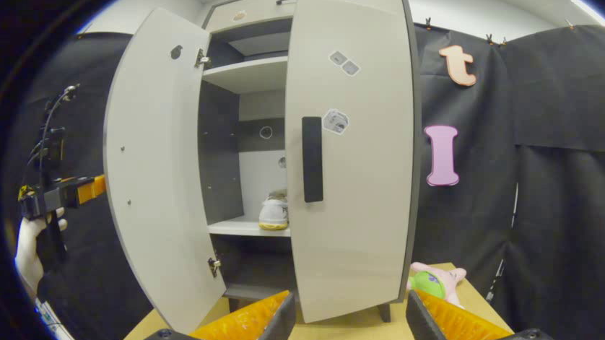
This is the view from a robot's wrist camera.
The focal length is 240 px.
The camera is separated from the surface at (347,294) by 43.8 cm.
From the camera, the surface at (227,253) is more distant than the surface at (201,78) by 12.3 cm.
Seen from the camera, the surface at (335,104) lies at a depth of 40.6 cm.
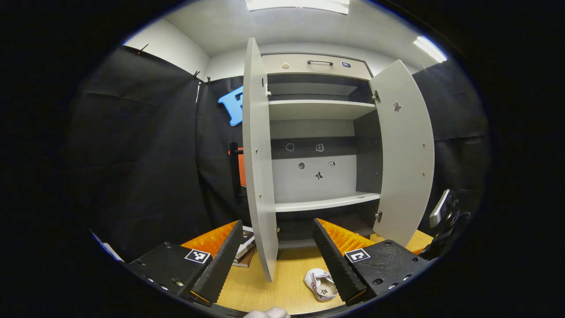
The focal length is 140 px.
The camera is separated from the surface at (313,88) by 56.4 cm.
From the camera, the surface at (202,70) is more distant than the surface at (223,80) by 28.7 cm.
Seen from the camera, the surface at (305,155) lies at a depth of 68.6 cm.
